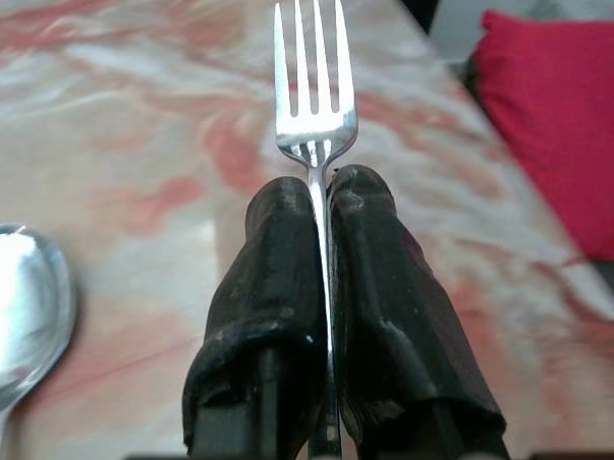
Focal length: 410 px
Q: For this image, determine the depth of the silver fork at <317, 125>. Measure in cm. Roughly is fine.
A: The depth is 11 centimeters.
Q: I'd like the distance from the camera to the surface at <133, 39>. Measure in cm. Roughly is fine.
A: I'd say 28 centimeters.
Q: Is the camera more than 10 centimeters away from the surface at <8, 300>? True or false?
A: True.
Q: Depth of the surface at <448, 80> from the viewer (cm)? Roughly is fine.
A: It's 28 centimeters away.
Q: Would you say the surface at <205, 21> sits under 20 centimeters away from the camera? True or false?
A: False.
